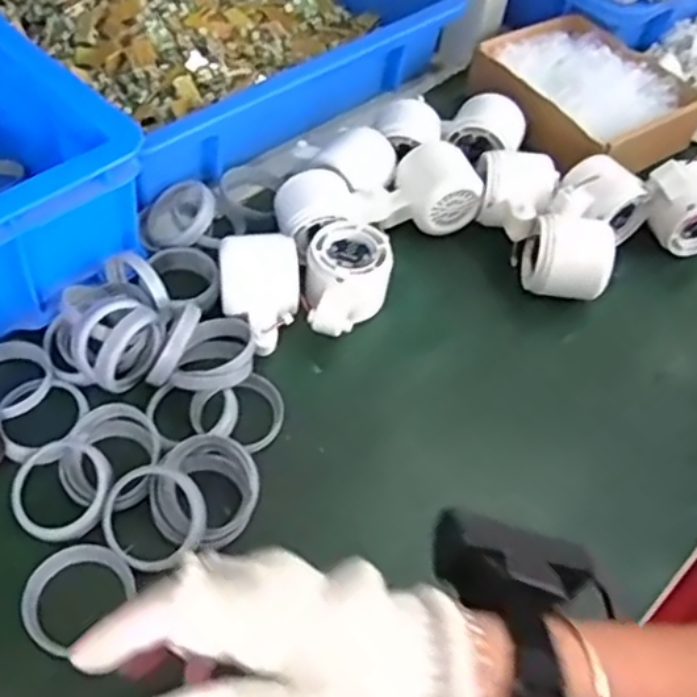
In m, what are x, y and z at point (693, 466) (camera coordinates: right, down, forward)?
(0.221, 0.076, 0.530)

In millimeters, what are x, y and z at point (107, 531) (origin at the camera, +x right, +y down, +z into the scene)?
(-140, 105, 441)

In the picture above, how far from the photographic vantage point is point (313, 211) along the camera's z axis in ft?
1.866

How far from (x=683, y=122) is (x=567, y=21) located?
174 mm

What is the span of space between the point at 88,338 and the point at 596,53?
0.546 metres

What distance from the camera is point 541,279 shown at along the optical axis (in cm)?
58.2

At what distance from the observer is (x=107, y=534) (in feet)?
1.447

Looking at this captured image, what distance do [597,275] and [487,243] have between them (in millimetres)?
92

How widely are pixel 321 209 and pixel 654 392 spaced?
0.866 feet

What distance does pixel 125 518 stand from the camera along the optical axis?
45.3 cm

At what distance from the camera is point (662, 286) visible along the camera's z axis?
0.618 meters

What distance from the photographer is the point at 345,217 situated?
0.571 meters

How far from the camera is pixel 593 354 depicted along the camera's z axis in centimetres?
57.8

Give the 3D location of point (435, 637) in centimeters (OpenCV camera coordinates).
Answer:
(3.4, 11.6, 32.1)

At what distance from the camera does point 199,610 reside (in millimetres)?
305

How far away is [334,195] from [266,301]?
4.32 inches

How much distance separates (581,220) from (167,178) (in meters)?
0.323

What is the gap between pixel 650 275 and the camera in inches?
24.48
